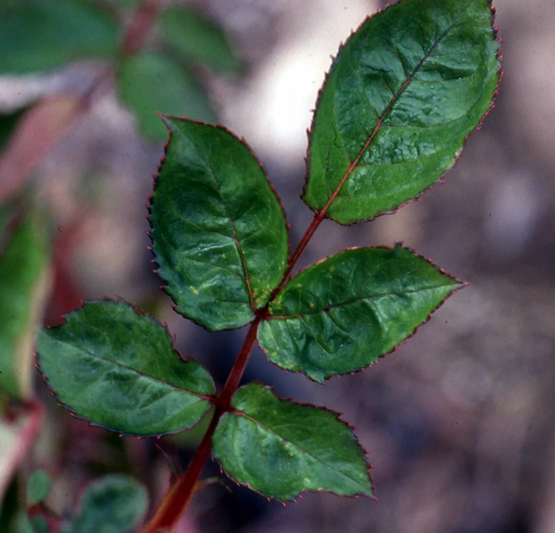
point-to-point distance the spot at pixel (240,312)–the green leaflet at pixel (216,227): 1.4 centimeters
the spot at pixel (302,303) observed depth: 12.2 centimeters
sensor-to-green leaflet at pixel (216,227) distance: 11.9 centimeters
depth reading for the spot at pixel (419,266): 11.5 centimeters
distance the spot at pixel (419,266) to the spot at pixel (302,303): 1.8 centimeters
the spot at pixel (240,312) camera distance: 12.4 centimeters
